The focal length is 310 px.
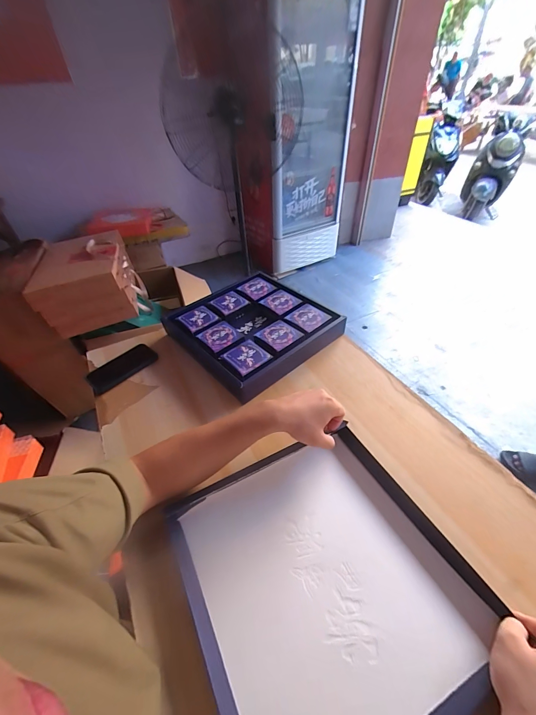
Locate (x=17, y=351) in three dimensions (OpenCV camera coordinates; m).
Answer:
(-1.009, -0.025, 1.237)

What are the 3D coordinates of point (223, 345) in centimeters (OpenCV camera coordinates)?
(-10.4, -2.7, 72.3)

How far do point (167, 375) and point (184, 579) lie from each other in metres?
0.420

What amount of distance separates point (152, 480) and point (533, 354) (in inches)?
95.30

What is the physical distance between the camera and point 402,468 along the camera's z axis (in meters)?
0.543

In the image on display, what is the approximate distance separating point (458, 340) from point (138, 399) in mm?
2097

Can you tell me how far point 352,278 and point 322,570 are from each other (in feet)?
8.521

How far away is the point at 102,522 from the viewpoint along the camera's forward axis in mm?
358

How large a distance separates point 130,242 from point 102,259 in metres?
0.885

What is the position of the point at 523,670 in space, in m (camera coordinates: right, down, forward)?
(0.257, 0.314, 0.309)

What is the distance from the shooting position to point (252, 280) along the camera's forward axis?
93.9cm

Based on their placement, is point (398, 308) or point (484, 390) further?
point (398, 308)

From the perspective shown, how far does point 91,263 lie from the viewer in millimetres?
1170

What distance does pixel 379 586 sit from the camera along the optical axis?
16.22 inches

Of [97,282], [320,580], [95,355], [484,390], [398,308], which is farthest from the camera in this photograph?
[398,308]

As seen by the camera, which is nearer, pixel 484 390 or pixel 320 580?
pixel 320 580

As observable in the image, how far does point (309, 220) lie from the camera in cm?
255.5

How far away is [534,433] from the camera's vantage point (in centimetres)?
153.6

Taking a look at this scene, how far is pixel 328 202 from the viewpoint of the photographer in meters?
2.609

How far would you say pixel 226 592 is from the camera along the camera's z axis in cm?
42.1

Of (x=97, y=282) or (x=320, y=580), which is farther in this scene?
(x=97, y=282)

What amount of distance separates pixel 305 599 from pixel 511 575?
28.3cm

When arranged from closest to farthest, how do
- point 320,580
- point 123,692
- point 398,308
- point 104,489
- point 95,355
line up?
point 123,692, point 104,489, point 320,580, point 95,355, point 398,308
